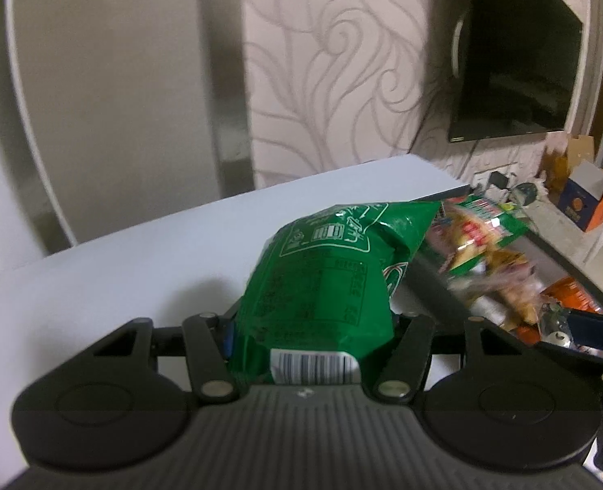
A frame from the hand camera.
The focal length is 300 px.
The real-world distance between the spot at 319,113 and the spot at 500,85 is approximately 49 cm.
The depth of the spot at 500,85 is 55 cm.
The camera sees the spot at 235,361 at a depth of 9 cm.
